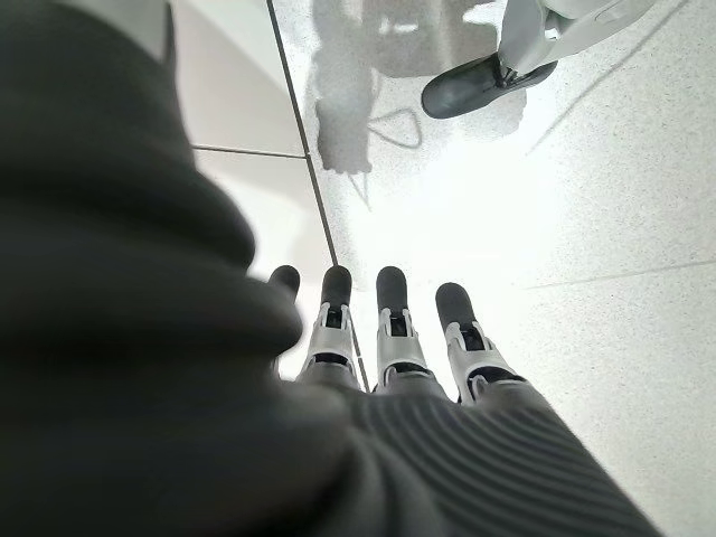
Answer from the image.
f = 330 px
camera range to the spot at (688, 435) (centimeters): 54.0
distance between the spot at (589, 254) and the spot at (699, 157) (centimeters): 18.4
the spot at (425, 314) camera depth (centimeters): 60.1
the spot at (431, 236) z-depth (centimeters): 56.1
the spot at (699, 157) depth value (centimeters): 44.3
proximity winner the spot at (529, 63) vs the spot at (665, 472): spot at (529, 63)
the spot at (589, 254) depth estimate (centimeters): 51.1
